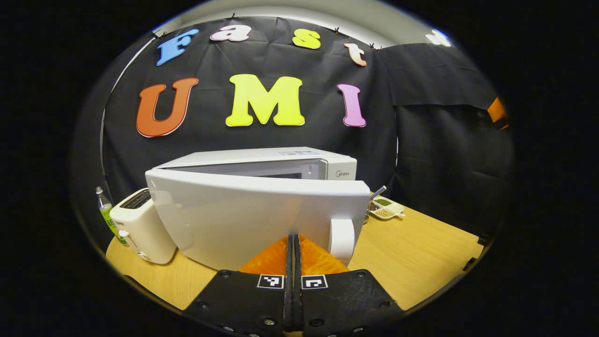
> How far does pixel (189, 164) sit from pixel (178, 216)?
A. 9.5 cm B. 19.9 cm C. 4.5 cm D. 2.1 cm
A
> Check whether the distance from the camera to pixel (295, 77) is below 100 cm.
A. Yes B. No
A
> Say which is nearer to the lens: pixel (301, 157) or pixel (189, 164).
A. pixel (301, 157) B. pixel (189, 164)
B
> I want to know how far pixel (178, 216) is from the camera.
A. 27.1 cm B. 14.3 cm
B
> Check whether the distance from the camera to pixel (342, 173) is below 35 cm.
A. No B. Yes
B
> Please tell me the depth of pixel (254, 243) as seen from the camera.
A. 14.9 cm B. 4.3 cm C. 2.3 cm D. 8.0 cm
A
